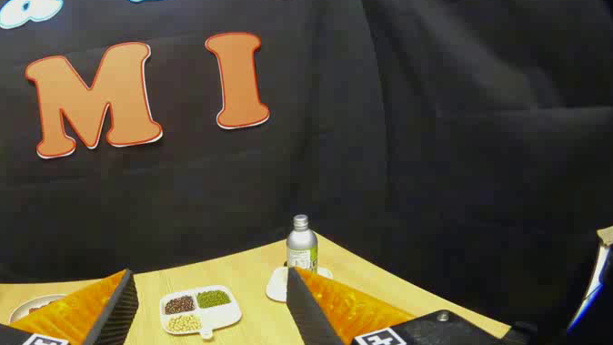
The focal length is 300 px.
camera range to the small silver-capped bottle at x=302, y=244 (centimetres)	53.4
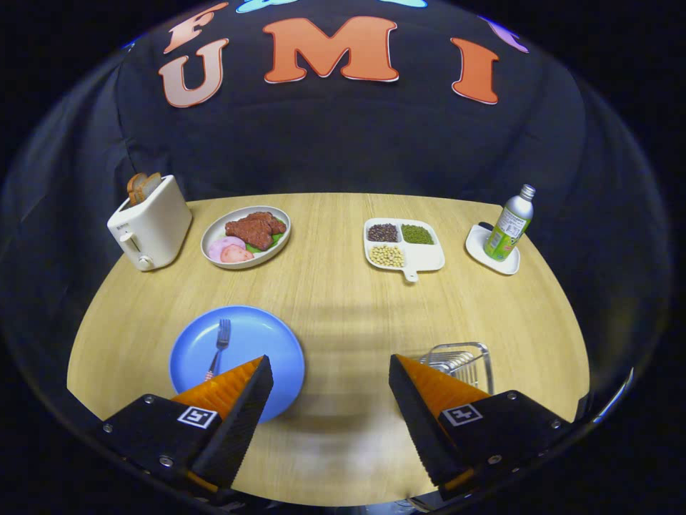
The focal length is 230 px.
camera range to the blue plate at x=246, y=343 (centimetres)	29.6
